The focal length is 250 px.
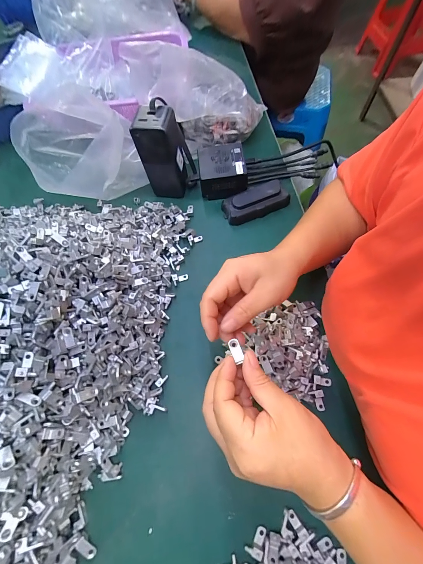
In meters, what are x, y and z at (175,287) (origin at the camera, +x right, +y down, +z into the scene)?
(-0.054, 0.009, 0.376)

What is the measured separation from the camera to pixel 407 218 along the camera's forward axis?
18.9 centimetres

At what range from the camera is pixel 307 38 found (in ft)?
1.978

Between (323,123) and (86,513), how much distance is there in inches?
43.49

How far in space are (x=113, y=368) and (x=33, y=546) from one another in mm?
171

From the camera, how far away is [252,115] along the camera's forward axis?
44.0 cm

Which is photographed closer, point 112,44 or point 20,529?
point 20,529

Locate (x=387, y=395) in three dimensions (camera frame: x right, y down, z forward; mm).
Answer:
(147, 95, 210)

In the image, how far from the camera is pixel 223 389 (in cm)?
20.0

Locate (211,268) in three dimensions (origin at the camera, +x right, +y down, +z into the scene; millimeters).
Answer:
(0, -22, 396)

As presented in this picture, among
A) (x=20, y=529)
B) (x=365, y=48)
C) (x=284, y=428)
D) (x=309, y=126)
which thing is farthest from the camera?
(x=365, y=48)

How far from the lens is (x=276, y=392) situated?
0.660 feet

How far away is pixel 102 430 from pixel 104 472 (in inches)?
1.72

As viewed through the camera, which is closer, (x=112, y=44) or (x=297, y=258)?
(x=297, y=258)

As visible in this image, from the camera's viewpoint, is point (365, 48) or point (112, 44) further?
point (365, 48)

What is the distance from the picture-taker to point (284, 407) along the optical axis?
192 mm

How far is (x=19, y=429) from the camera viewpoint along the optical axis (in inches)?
9.25

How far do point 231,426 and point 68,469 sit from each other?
8.04 inches

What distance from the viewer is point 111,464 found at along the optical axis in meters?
0.287

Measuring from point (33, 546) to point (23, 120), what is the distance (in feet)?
1.686

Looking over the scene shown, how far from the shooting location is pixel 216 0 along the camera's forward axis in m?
0.496

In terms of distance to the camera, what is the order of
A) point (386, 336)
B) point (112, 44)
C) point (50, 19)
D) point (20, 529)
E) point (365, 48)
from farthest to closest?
point (365, 48)
point (50, 19)
point (112, 44)
point (20, 529)
point (386, 336)

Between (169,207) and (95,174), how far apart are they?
12.3cm
